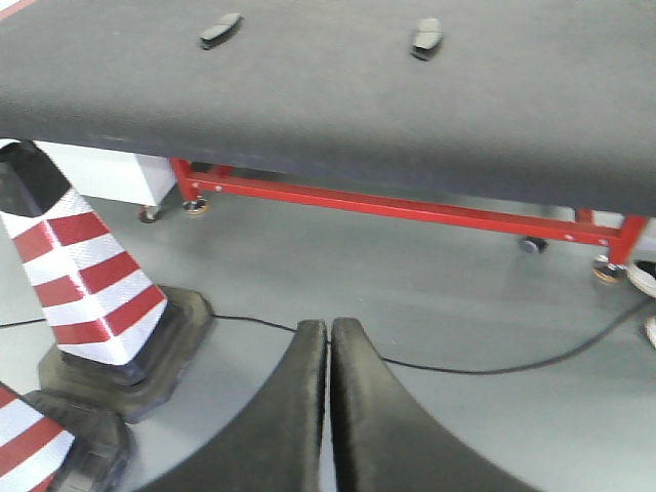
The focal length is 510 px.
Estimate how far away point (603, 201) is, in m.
0.541
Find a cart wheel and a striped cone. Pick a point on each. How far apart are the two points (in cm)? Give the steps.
Cart wheel: pixel (531, 245), depth ≈ 152.1 cm
Striped cone: pixel (35, 445), depth ≈ 99.0 cm
Gap across the image ≈ 123.1 cm
Depth gap = 152.1 - 99.0 = 53.1 cm
Distance = √(gap across the image² + depth gap²) = √(123.1² + 53.1²) = 134.1 cm
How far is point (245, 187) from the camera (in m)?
1.603
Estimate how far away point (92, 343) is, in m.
1.196
